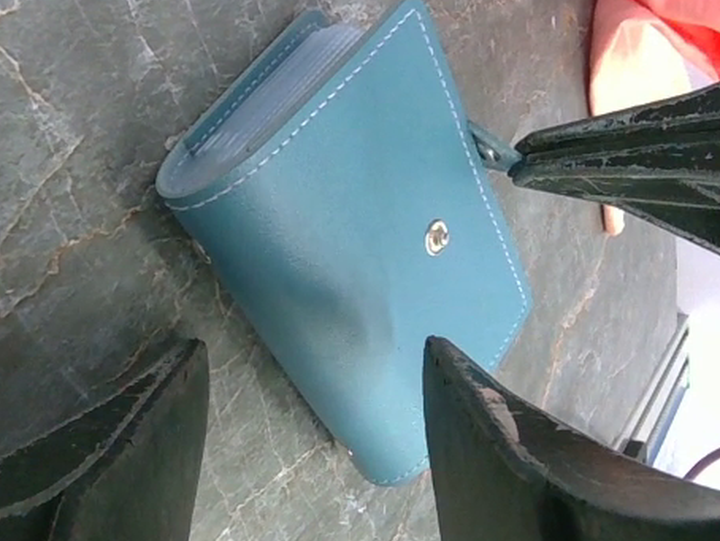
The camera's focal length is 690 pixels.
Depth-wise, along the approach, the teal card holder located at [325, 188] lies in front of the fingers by 2.1 cm.
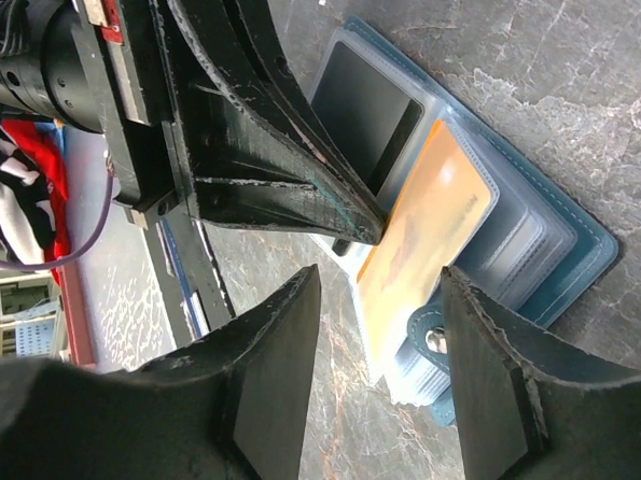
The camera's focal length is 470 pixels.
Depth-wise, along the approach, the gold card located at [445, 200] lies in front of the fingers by 2.4 cm.
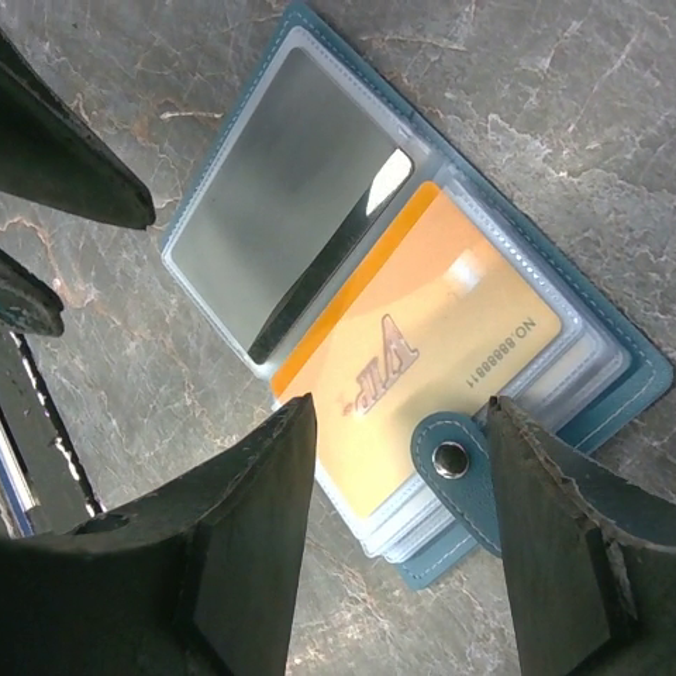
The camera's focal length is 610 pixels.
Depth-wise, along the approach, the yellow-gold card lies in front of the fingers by 2.3 cm.
